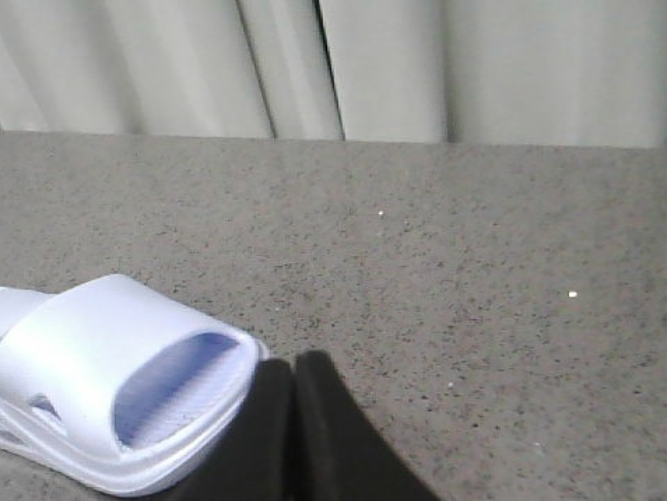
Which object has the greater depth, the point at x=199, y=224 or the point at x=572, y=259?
point at x=199, y=224
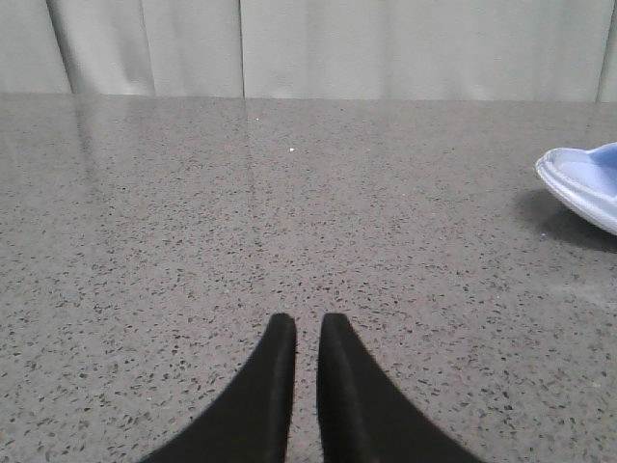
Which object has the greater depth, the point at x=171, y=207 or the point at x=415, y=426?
point at x=171, y=207
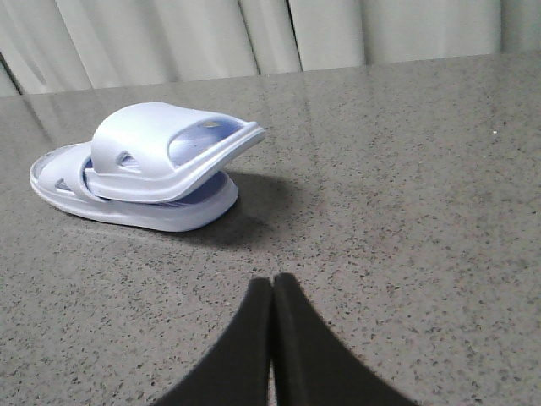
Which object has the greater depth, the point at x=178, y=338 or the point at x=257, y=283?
point at x=178, y=338
